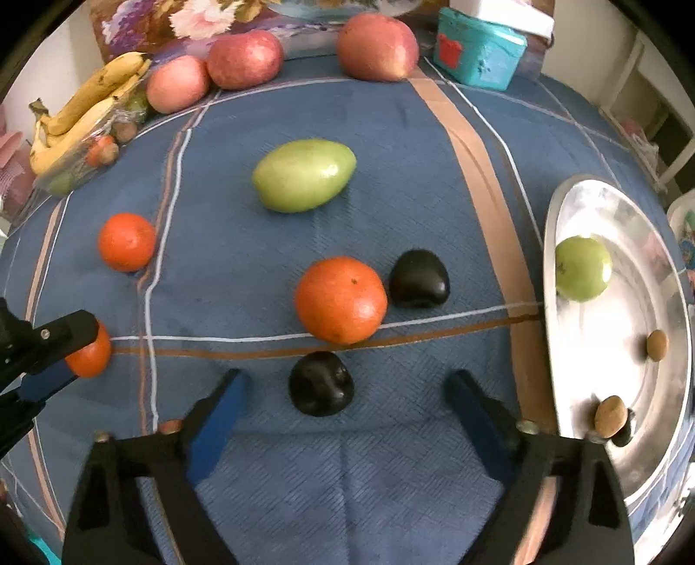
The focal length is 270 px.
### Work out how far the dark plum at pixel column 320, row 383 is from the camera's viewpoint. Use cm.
approx. 9.6cm

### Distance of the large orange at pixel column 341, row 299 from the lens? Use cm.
approx. 9.7cm

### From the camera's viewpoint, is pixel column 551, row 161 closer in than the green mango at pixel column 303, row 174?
nope

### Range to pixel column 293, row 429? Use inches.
approx. 4.2in

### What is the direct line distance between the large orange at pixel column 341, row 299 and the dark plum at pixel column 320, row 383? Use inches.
approx. 1.3in

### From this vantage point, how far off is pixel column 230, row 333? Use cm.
approx. 11.9cm

